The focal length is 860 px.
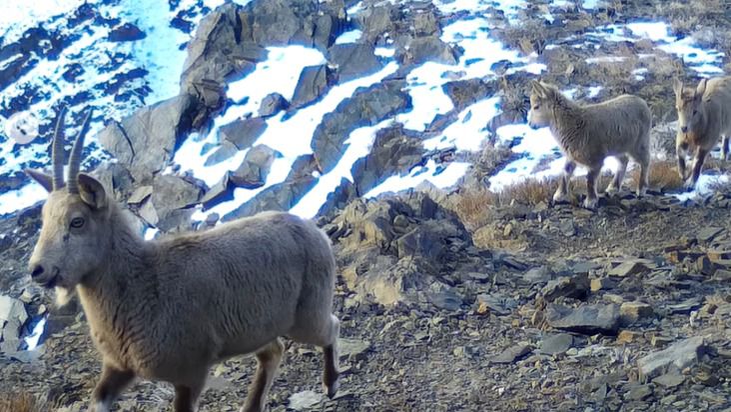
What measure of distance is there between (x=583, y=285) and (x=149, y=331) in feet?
14.5

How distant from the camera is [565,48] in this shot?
2172 centimetres

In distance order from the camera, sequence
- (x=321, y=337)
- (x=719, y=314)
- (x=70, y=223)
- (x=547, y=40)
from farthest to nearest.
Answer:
(x=547, y=40)
(x=719, y=314)
(x=321, y=337)
(x=70, y=223)

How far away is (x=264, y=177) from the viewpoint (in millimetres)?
19656

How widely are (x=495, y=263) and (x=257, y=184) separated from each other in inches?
436

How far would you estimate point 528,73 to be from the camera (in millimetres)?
20578

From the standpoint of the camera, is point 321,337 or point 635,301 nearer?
point 321,337

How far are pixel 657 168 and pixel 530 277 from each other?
6184mm

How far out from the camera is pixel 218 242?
18.2ft

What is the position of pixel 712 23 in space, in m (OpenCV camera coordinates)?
(9.09, -4.78, 22.56)

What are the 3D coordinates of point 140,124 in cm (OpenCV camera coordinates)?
(-593, -214, 2267)

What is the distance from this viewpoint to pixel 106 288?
5160mm

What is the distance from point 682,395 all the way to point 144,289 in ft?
11.5

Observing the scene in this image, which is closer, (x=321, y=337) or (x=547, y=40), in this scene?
(x=321, y=337)

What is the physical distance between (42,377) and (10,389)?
1.33 ft

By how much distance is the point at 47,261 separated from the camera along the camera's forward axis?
4762 millimetres

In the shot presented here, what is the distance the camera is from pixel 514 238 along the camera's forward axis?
33.8 ft

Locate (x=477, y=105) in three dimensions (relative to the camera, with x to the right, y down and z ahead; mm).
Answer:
(2551, -2279, 19547)

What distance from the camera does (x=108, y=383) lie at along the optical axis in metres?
5.14

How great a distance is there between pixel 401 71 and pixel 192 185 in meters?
6.02

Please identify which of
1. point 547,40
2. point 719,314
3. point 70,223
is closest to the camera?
point 70,223

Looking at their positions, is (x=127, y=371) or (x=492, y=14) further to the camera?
(x=492, y=14)

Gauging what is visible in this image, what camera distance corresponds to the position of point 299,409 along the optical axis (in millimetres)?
6230
